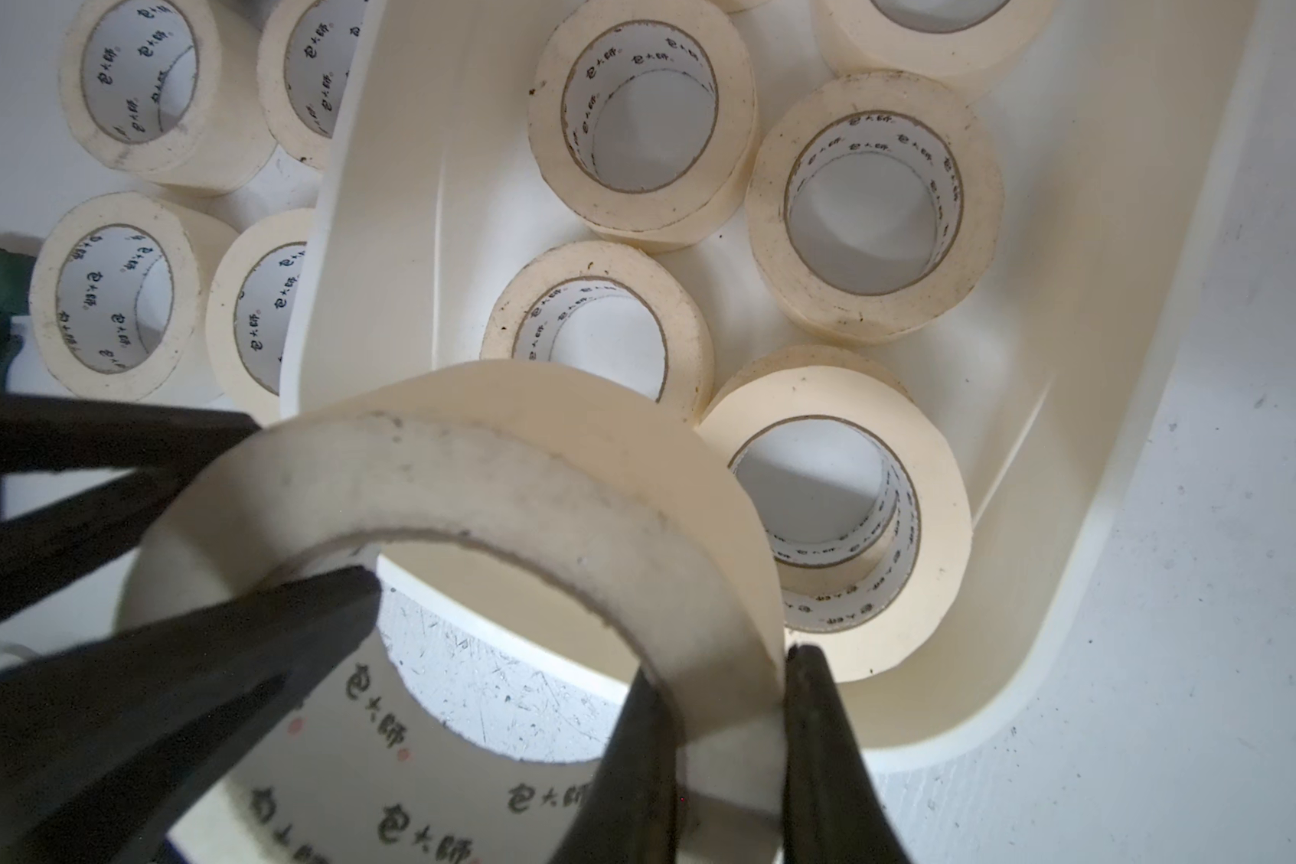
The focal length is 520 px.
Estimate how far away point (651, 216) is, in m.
0.252
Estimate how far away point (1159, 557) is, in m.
0.258
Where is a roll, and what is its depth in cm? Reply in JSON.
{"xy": [641, 30], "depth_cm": 26.0}
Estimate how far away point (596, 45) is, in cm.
26.1
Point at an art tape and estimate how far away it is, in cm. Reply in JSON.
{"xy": [130, 253], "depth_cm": 30.8}
